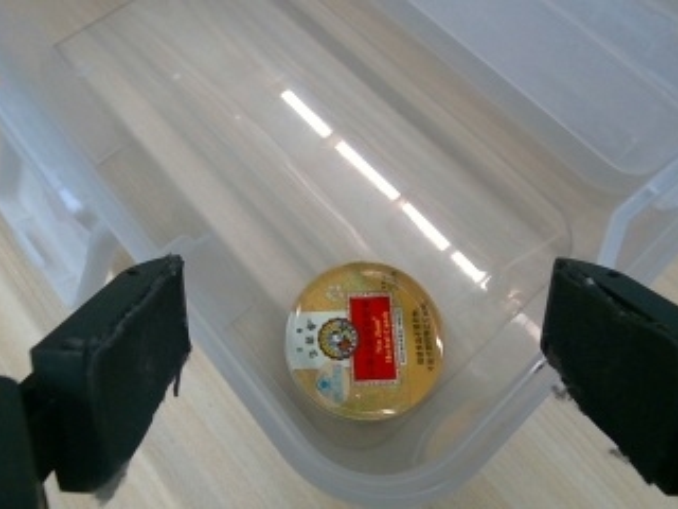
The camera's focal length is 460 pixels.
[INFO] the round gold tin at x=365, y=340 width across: 6.5 centimetres
